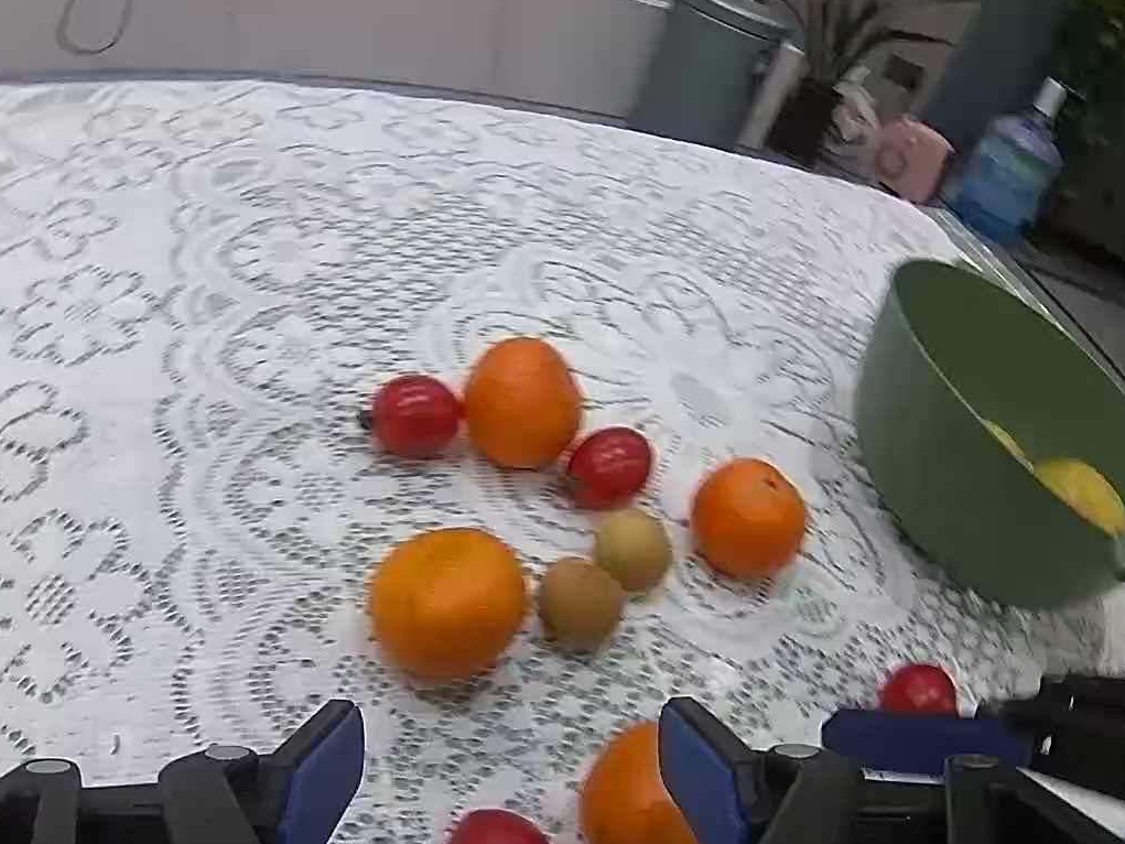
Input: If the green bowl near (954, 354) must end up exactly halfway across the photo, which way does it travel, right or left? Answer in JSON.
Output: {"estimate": "left"}
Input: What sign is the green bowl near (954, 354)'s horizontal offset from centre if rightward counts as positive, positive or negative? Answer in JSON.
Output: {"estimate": "positive"}
